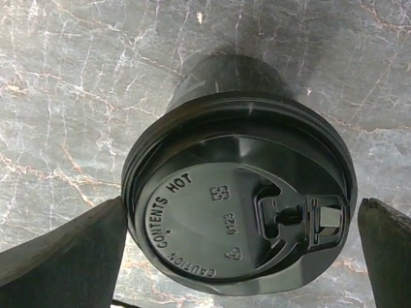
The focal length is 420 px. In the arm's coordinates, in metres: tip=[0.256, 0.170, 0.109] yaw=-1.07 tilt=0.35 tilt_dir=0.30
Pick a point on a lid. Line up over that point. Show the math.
Lid: pixel (239, 207)
Going straight down, the gripper lands at: (241, 207)
Gap right in the picture ≈ -0.001 m
Gap up in the picture ≈ 0.005 m
Picture right, in the arm's axes = (cos(yaw), sin(yaw)) = (cos(-1.07), sin(-1.07)) = (0.480, -0.877)
Picture up, in the arm's axes = (-sin(yaw), cos(yaw)) = (0.877, 0.480)
Move = gap right × picture right + gap up × picture up = -0.001 × (0.480, -0.877) + 0.005 × (0.877, 0.480) = (0.004, 0.003) m
Goal = tip + move = (0.256, 0.170) + (0.004, 0.003) = (0.260, 0.173) m
Distance to move = √(0.004² + 0.003²) = 0.005 m
Lined up already (within 0.02 m)? 0.005 < 0.02, so yes
